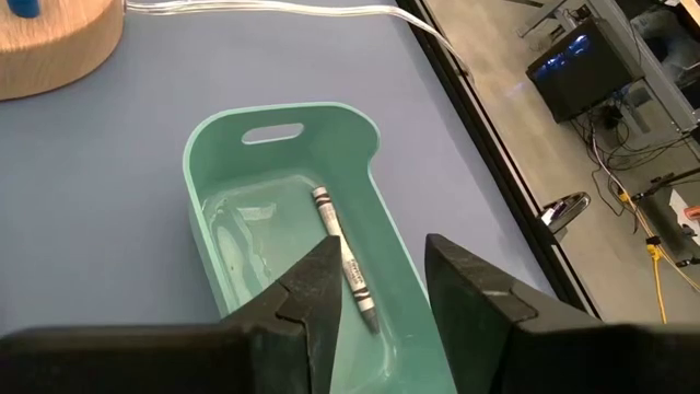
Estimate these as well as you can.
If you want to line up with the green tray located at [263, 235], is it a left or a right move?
The green tray located at [263, 235]? left.
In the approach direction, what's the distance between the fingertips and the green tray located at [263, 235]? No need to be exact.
0.08 m more.
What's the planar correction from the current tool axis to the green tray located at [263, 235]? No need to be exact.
Go 0.06 m left and 0.04 m down.
